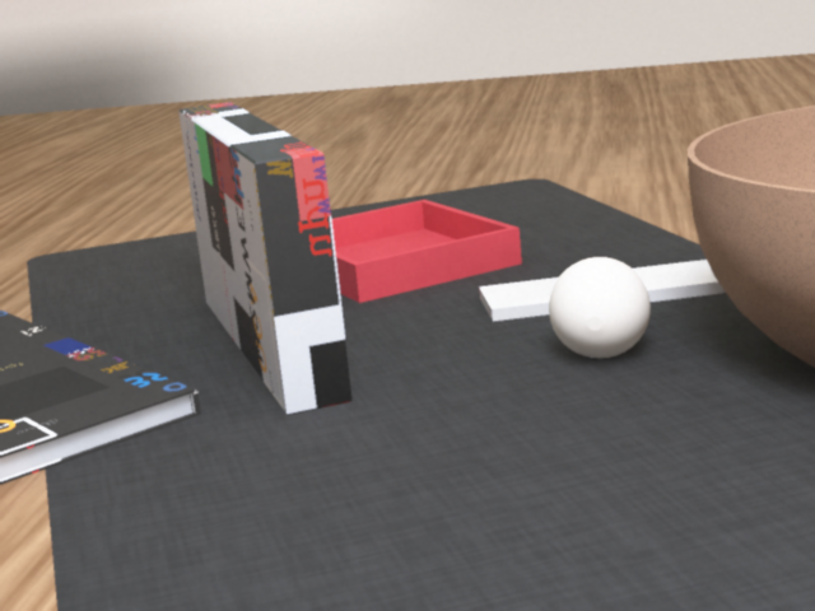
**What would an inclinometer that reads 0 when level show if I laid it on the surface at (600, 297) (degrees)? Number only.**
61

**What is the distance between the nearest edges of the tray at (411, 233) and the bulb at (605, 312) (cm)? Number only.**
10.0

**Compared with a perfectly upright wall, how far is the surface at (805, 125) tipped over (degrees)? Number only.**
1

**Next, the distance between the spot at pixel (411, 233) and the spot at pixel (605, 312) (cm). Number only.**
24.3

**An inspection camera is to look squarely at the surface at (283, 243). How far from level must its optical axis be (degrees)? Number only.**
0

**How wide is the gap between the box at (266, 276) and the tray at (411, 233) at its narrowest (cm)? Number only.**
3.1

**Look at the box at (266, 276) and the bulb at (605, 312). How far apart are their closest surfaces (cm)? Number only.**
7.9

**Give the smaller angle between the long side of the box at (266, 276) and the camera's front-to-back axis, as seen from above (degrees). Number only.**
17

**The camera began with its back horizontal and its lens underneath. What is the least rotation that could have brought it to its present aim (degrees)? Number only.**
73

